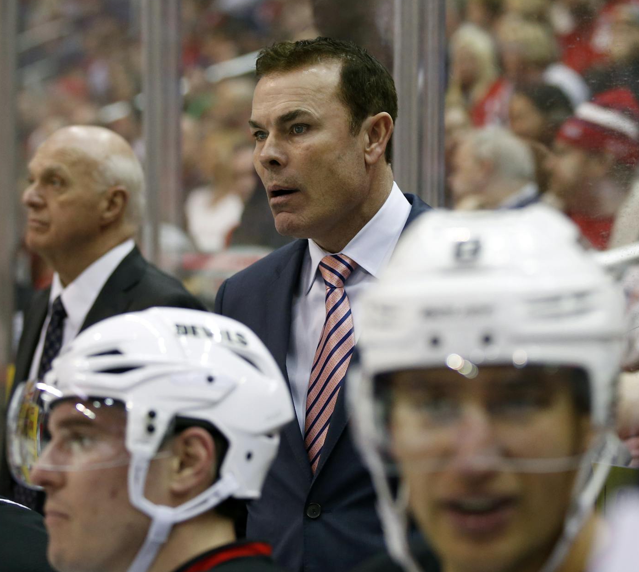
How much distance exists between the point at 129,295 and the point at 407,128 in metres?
1.64

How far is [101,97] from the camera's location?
1042 centimetres

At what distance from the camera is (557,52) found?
657 centimetres

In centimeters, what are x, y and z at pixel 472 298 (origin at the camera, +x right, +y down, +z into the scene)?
(16, 1, 221)

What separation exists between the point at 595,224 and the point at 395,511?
3939 millimetres

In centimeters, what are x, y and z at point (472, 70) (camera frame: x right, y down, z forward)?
(52, -73, 703)

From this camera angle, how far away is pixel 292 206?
4.84 m

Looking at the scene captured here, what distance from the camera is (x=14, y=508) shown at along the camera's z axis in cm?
387

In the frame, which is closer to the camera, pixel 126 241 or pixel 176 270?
pixel 126 241

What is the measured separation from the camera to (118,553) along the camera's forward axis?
302cm

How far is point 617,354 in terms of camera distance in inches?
89.3

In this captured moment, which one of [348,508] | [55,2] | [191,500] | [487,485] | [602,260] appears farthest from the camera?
[55,2]

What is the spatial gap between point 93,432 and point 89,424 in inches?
0.6

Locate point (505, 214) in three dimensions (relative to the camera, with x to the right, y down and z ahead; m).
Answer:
(0.23, -0.09, 2.50)

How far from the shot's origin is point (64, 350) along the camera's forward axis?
3.34 meters

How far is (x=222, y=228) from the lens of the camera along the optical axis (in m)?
9.07

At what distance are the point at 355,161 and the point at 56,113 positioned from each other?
627cm

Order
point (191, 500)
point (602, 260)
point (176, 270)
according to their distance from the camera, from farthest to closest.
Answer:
1. point (176, 270)
2. point (602, 260)
3. point (191, 500)

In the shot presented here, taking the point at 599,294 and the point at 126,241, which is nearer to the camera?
the point at 599,294

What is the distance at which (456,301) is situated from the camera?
221cm

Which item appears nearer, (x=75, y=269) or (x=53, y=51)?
(x=75, y=269)

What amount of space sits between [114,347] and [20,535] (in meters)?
0.65

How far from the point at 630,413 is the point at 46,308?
2526 mm
